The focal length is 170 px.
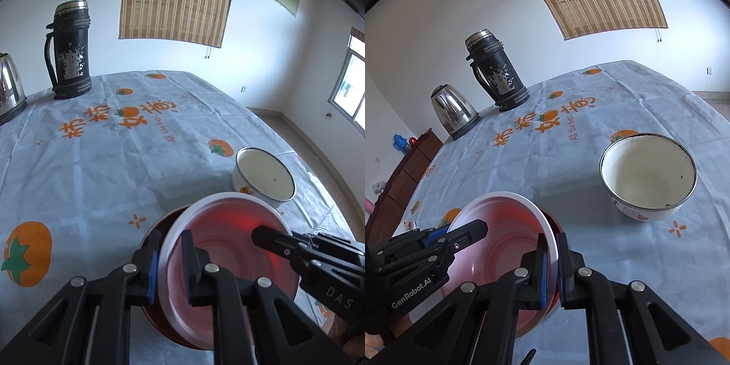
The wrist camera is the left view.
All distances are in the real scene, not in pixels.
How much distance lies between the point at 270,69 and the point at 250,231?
2.980 m

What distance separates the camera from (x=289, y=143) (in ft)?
7.464

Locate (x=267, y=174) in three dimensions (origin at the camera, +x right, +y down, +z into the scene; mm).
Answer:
(148, -16, 272)

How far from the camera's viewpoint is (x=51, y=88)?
45.4 cm

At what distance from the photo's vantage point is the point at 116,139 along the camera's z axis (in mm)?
288

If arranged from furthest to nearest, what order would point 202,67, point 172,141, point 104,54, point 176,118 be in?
point 202,67
point 104,54
point 176,118
point 172,141

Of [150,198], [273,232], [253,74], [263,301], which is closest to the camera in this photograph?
[263,301]

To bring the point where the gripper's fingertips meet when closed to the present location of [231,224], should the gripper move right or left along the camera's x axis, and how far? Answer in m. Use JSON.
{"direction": "right", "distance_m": 0.054}

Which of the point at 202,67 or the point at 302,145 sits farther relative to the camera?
the point at 302,145

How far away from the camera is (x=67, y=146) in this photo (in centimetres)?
25.8

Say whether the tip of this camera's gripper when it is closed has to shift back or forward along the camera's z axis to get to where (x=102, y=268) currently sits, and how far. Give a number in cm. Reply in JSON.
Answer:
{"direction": "forward", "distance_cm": 2.3}

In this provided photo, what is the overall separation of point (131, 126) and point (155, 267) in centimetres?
30.2

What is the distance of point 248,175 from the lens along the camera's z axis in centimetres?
27.8

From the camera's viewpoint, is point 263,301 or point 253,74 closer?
point 263,301

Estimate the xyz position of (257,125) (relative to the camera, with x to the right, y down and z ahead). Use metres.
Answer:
(0.215, -0.162, 0.439)

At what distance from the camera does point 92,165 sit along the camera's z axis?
24.1 cm

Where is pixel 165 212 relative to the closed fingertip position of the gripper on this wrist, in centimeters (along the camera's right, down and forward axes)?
(-1.3, -0.4, 8.4)

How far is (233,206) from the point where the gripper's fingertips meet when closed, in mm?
56

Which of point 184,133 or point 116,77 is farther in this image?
point 116,77

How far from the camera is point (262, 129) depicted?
1.423ft

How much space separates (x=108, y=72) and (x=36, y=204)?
1.748 m

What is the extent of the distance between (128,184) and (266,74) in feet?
9.593

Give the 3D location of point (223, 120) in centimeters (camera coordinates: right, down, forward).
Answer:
(10.6, -16.0, 41.4)

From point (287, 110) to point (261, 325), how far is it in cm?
370.3

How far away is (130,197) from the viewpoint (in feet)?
0.711

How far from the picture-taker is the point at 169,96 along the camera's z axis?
0.460m

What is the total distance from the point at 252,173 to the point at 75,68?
530mm
